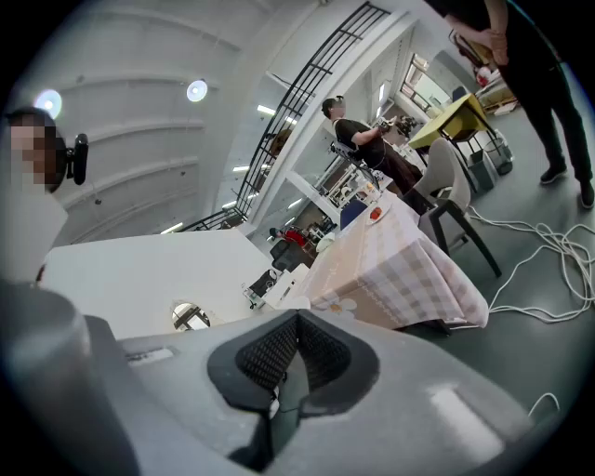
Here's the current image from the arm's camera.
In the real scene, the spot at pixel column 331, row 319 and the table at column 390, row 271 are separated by 1.1 feet, point to point.
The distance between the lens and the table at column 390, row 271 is 1.1 feet.
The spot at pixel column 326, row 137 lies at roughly 10.8 feet from the camera.
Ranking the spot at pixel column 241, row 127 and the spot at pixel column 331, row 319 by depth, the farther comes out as the spot at pixel column 241, row 127.
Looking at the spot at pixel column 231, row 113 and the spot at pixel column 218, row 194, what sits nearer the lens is the spot at pixel column 231, row 113.
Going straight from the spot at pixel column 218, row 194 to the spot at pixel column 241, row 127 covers 8.9 feet.
